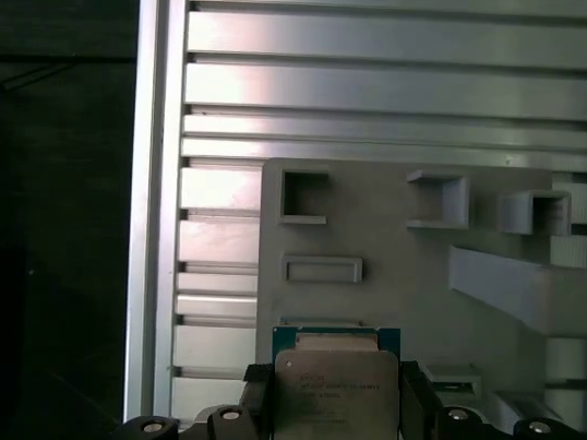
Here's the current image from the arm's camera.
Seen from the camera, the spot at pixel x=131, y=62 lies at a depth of 118.4 cm.
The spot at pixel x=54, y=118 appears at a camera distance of 119.9 cm.
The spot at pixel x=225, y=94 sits 33.0 cm from the camera.
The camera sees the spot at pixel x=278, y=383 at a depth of 14.9 cm.
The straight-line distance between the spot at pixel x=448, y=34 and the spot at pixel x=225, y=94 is 17.7 cm.
